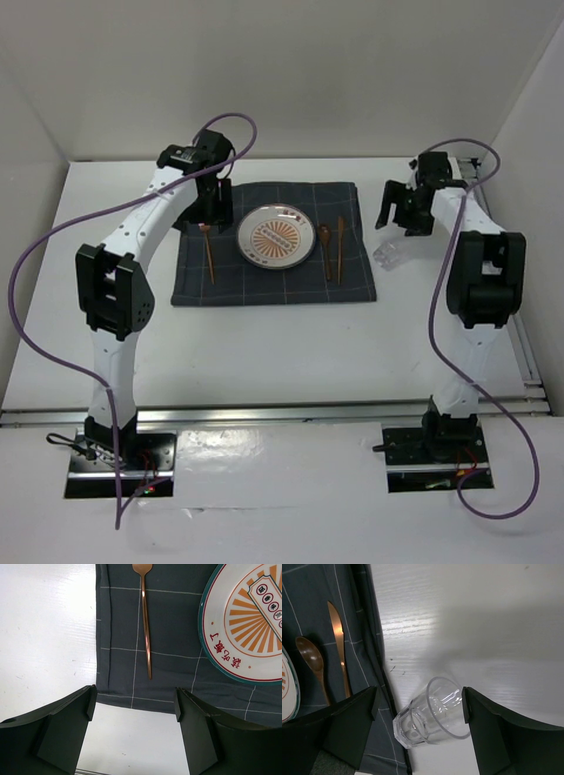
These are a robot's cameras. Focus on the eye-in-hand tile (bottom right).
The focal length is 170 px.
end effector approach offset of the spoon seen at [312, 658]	2.7 in.
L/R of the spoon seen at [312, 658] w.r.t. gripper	Left.
